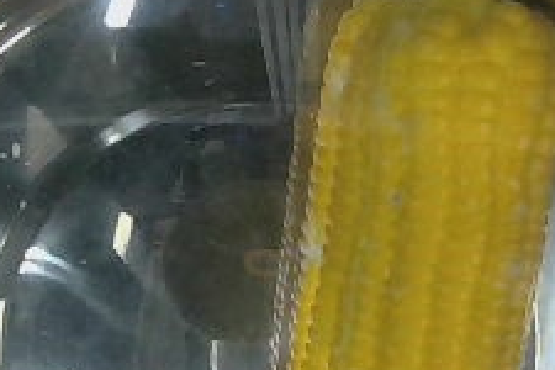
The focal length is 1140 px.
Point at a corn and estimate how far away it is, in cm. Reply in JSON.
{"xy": [437, 124], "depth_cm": 22.0}
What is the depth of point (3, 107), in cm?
22.3
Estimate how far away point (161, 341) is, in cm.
27.6
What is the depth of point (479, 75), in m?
0.22
